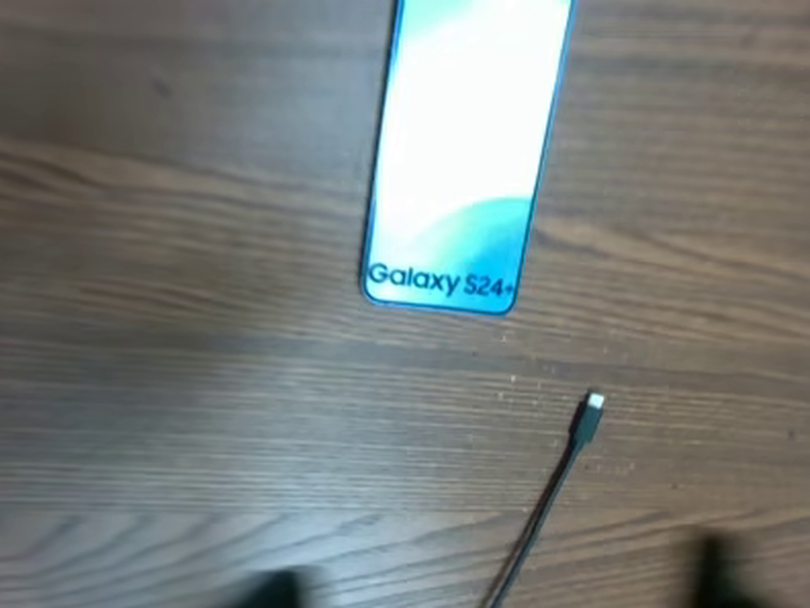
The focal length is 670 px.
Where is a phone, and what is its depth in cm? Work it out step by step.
Location: (479, 50)
Opposite edges: (378, 138), (542, 160)
Apparent size = sqrt((542 - 378)**2 + (160 - 138)**2) = 165 px
Physical size ~ 7.5 cm
Depth = focal length * physical size / apparent size = 670 * 7.5 / 165 = 30.5 cm
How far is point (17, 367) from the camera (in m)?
0.273
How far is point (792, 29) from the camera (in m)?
0.329
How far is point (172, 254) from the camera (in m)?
0.278
